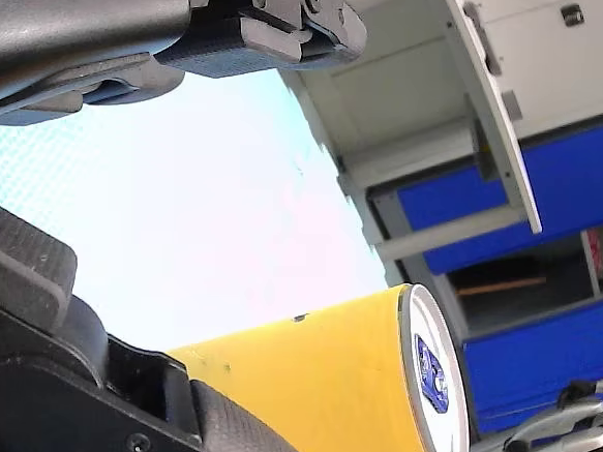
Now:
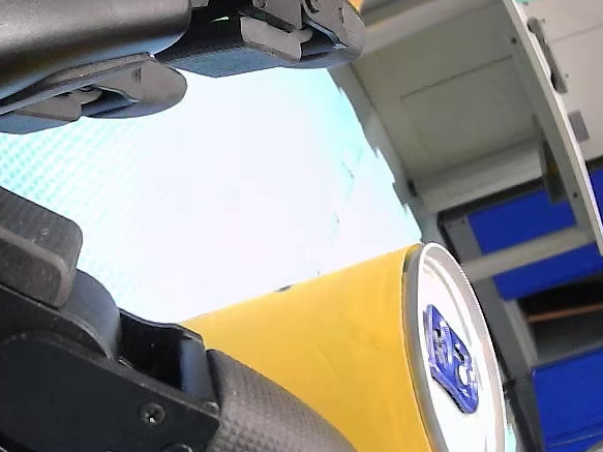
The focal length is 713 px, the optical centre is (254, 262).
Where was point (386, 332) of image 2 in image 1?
[388, 358]
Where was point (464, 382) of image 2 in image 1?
[439, 389]
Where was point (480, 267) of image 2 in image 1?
[410, 243]
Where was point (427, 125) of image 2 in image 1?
[357, 103]
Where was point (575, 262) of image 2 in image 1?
[506, 238]
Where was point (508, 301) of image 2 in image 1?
[437, 275]
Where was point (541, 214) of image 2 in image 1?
[472, 191]
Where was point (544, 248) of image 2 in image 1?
[475, 226]
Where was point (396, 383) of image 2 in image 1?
[396, 394]
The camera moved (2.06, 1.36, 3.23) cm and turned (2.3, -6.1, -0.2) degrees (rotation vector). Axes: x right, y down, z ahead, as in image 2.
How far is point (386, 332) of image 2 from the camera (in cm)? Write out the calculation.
Same point in image 1: (388, 358)
Lens distortion: small
With the camera's turn undone = (388, 358) rotated by (-2.3, 6.1, 0.2) degrees = (469, 391)
Parallax in x = 469 - 386 = 83 px
Pixels from centre = 469 - 254 = 215 px
Depth = (focal length * move right - pixels from centre * move ahead) / parallax = (713 * 2.06 - 215 * 3.23) / 83 = (1468.78 - 694.45) / 83 = 774.33 / 83 = 9.3 cm
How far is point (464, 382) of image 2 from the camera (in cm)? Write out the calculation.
Same point in image 1: (439, 389)
Lens distortion: too large to triangulate
Depth by eye ≈ 10.0 cm
